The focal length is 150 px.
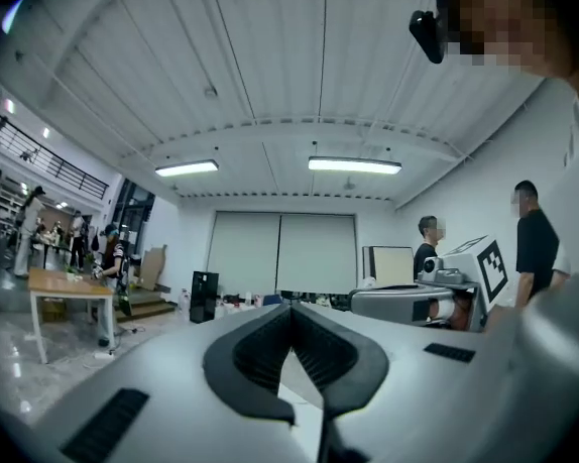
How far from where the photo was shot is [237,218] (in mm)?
3788

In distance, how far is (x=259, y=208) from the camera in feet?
11.899

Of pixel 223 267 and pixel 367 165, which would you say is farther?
pixel 223 267

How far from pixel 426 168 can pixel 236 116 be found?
2.966 m

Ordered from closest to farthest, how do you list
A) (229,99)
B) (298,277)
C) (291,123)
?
1. (229,99)
2. (291,123)
3. (298,277)

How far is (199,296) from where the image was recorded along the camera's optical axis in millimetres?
2668

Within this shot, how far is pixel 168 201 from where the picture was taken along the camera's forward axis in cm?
342.6

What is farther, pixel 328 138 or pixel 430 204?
pixel 430 204

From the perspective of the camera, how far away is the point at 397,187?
2664 millimetres

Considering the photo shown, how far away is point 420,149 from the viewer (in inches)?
56.46

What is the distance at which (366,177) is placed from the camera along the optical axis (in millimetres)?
2517

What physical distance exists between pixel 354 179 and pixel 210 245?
3661mm

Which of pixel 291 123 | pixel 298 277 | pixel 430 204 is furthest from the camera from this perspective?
pixel 298 277

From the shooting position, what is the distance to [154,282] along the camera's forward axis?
310.9 cm

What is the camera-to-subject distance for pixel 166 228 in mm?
3724

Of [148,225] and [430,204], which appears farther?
[148,225]

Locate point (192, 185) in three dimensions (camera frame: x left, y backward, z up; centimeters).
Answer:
(231.7, -319.2, 110.3)

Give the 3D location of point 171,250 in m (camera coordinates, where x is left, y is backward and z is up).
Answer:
(3.197, -3.547, -0.531)

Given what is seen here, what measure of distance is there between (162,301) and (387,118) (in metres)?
5.362

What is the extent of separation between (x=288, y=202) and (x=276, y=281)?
6.151 feet

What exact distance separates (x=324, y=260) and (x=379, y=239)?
1.366 m

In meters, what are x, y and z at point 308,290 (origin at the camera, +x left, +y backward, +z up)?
(-0.415, -3.262, -1.305)

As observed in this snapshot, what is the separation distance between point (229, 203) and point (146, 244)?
3.055 m
